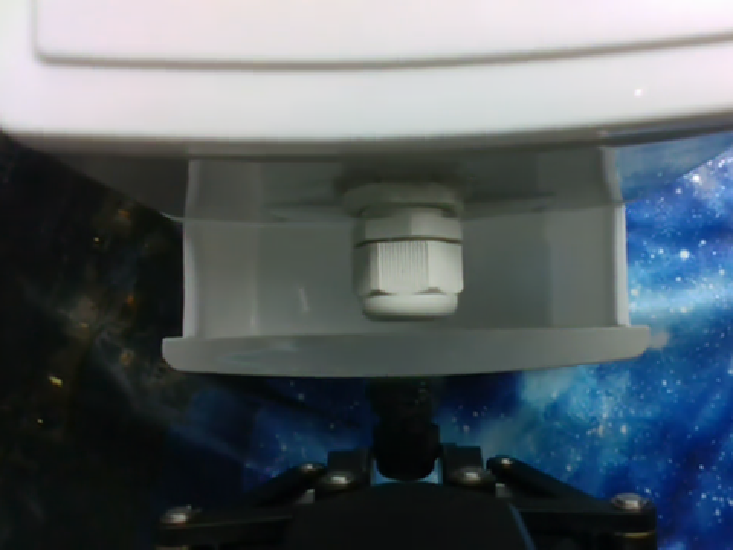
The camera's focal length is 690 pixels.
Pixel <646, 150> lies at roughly 164 mm from the camera.
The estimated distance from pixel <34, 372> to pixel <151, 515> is 88 mm.
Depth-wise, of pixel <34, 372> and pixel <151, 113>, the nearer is pixel <151, 113>.
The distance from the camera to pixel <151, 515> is 335 mm.
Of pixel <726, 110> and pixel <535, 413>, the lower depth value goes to pixel <726, 110>.
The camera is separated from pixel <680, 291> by 329 mm.
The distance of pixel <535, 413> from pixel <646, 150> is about 192 mm.
